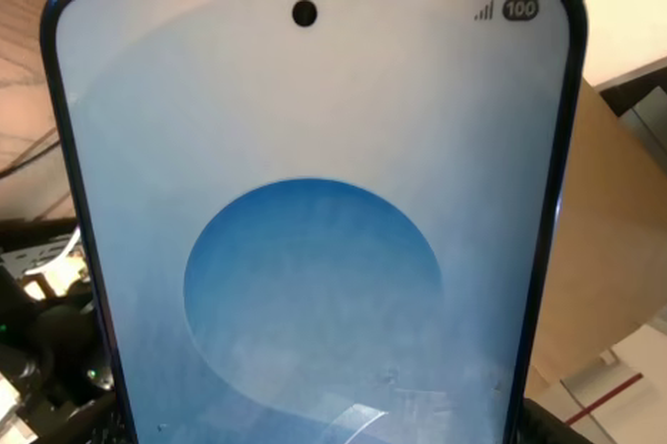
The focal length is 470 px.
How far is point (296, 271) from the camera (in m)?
0.078
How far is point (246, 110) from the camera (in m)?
0.069
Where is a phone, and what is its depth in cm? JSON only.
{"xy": [314, 142], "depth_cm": 7.0}
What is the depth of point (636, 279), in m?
0.893
